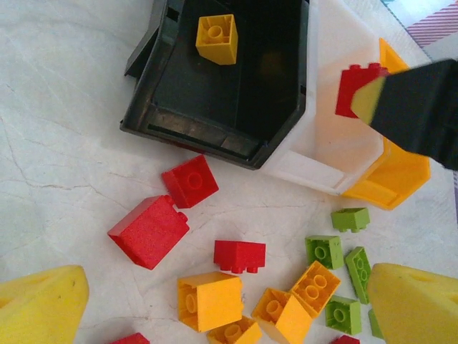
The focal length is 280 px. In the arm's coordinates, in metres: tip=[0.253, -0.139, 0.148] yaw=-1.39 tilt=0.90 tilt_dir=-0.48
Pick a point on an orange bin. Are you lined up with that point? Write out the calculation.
Orange bin: at (393, 180)
Going straight down, the gripper lands at: (111, 256)
Gap right in the image: about 0.343 m
Gap up in the image: about 0.082 m
Image right, in the arm's axes = (cos(yaw), sin(yaw)) = (cos(-1.39), sin(-1.39)) = (0.180, -0.984)
Image up, in the arm's axes = (-sin(yaw), cos(yaw)) = (0.984, 0.180)
Move = gap right * image right + gap up * image up = 0.343 * (0.180, -0.984) + 0.082 * (0.984, 0.180) = (0.142, -0.323) m
Target = tip + move = (0.253, -0.139) + (0.142, -0.323) = (0.395, -0.462) m
Distance to move = sqrt(0.142^2 + (-0.323)^2) = 0.353 m
Lined up (within 0.02 m)? 0.353 >= 0.02, so no
